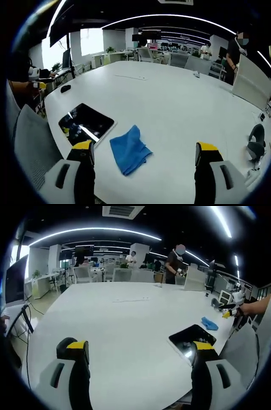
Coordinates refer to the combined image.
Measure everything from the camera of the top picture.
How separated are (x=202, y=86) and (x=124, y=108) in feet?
1.86

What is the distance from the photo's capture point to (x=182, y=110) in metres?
0.32

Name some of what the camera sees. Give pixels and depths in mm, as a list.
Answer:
- broad white bench (169,106): 346 mm
- crumpled blue cleaning cloth (129,149): 186 mm

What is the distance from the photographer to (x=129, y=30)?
4701 mm

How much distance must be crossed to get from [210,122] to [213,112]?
80mm

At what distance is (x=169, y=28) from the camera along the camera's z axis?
4.32 meters

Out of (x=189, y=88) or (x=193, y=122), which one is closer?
(x=193, y=122)

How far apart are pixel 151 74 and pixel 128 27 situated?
21.624 feet

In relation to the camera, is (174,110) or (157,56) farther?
(157,56)

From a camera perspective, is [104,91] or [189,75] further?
[189,75]

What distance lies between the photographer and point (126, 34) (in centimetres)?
491.9

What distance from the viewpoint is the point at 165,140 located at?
219 mm

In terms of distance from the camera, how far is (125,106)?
1.136 ft

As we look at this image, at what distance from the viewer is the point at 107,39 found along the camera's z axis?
444.2cm

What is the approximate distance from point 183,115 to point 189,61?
1.48 meters

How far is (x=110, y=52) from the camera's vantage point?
3.84 metres

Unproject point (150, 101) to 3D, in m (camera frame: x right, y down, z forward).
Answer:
(0.044, -0.006, 0.375)

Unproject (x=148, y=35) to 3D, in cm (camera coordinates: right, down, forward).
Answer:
(30.4, -221.7, 234.3)
